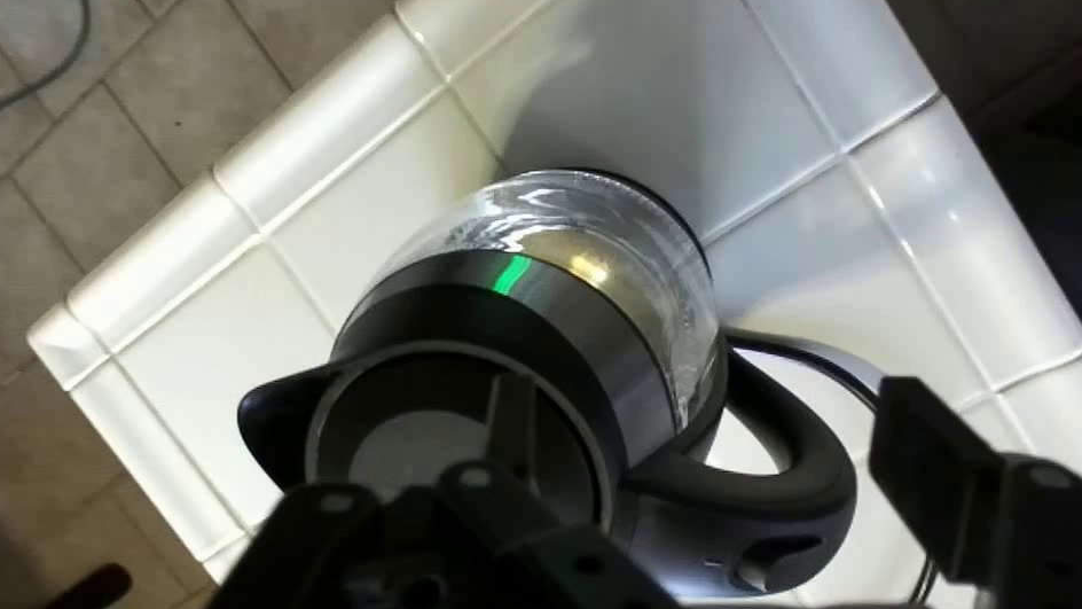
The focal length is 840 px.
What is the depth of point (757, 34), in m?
0.428
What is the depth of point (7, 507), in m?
1.943
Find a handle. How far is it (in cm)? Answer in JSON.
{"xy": [737, 531], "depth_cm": 26.8}
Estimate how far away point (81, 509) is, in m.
1.902
